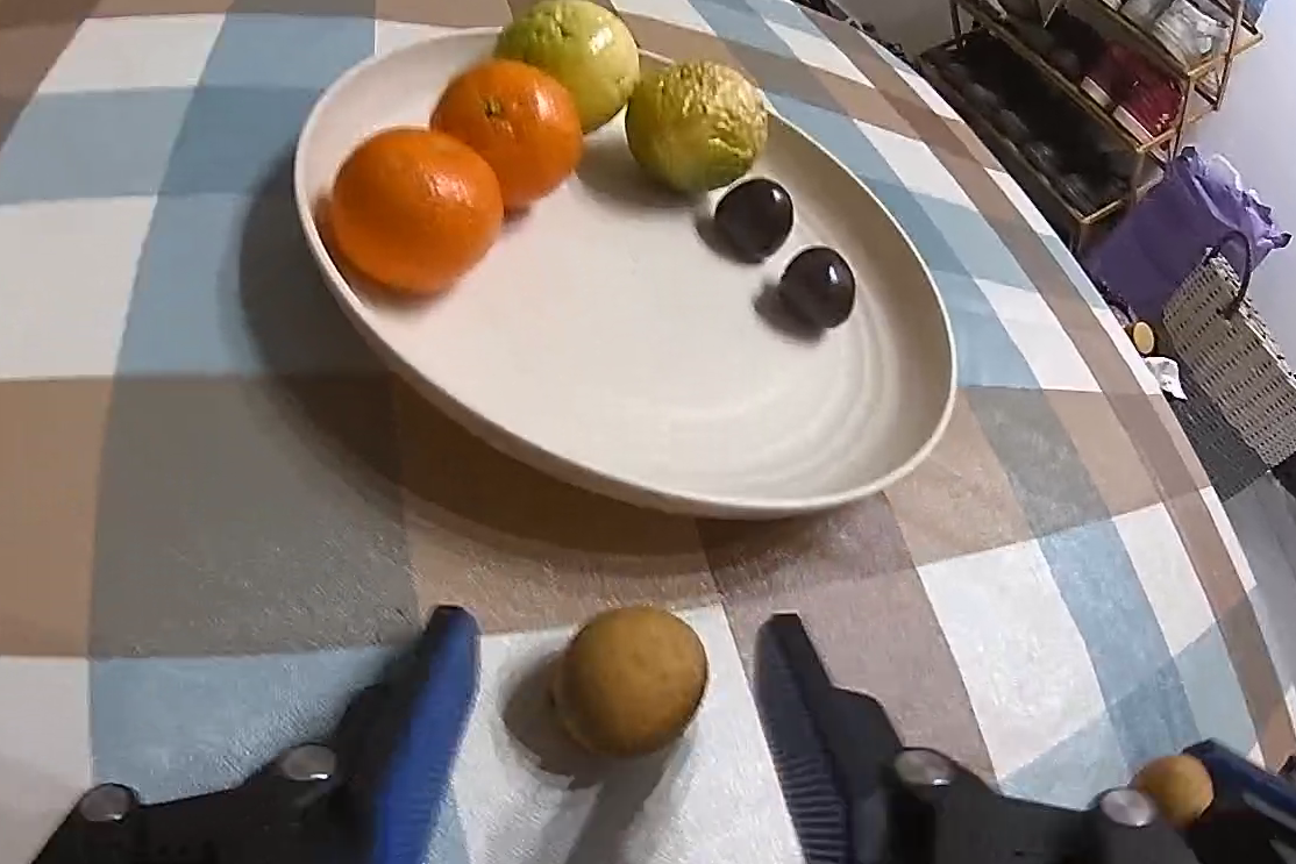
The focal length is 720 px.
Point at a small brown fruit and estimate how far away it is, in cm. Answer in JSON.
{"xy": [631, 677], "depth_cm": 13.0}
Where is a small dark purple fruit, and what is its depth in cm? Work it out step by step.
Position in the image: (753, 220)
Edge pixels: (727, 190), (781, 244)
Apparent size = √((781 - 727)² + (244 - 190)²) = 76 px
Actual size ≈ 2.8 cm
Distance from the camera = focal length × actual size / apparent size = 720 × 2.8 / 76 = 26.5 cm
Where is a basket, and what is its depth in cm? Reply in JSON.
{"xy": [1218, 335], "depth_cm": 88.5}
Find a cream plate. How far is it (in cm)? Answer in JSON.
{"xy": [605, 345], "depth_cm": 21.1}
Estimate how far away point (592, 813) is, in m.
0.14
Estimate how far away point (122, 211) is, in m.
0.18
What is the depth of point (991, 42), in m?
1.67
